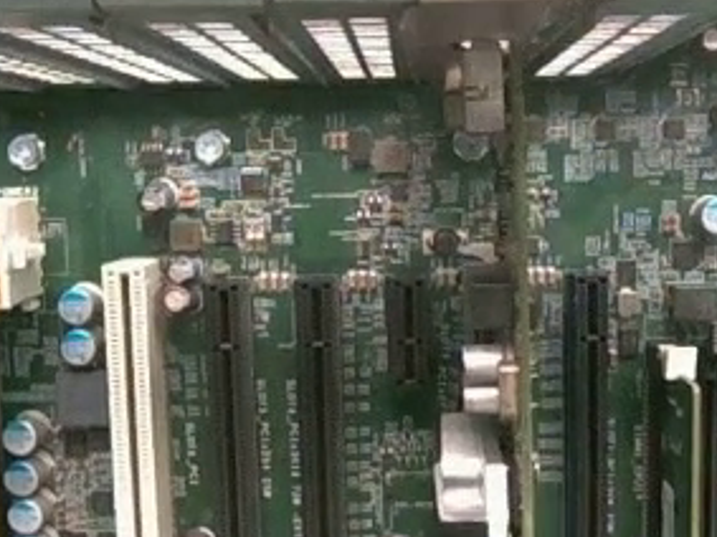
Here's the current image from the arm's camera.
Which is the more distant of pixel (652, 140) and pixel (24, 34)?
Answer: pixel (652, 140)
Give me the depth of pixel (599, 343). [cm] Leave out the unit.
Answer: 22.1
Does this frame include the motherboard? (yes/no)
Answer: yes
